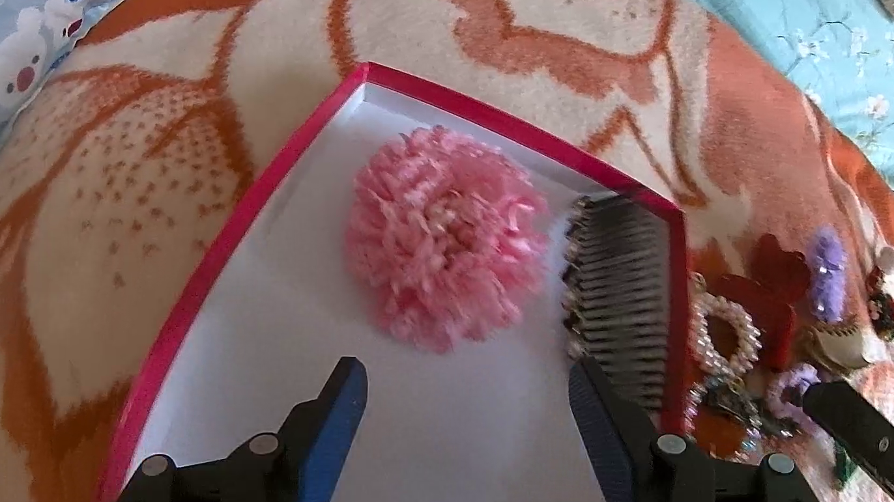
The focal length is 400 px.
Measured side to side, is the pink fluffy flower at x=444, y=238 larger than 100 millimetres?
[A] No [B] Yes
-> [A] No
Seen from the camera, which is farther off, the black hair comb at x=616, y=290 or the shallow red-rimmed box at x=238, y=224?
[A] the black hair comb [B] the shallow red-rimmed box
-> [A] the black hair comb
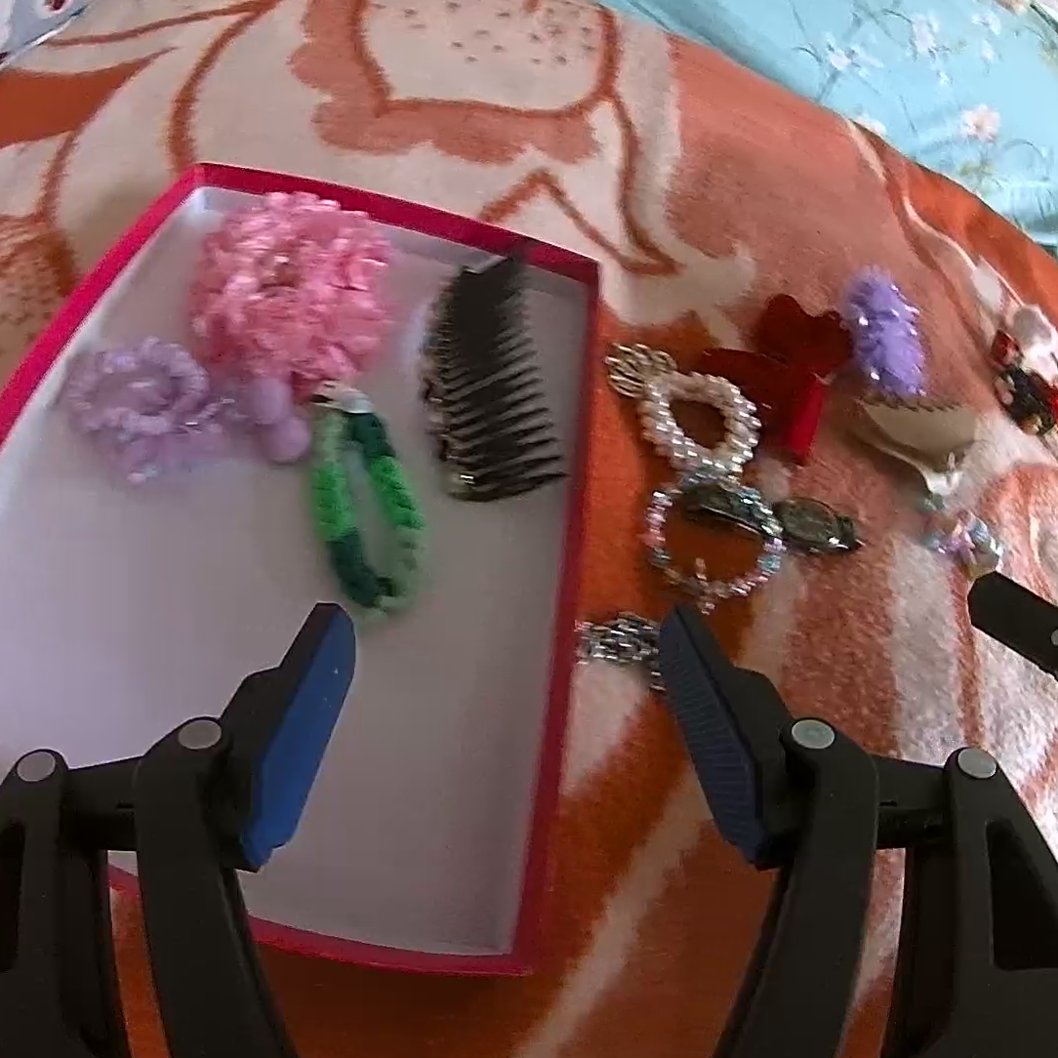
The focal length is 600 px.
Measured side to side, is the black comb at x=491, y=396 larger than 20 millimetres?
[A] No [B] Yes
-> [B] Yes
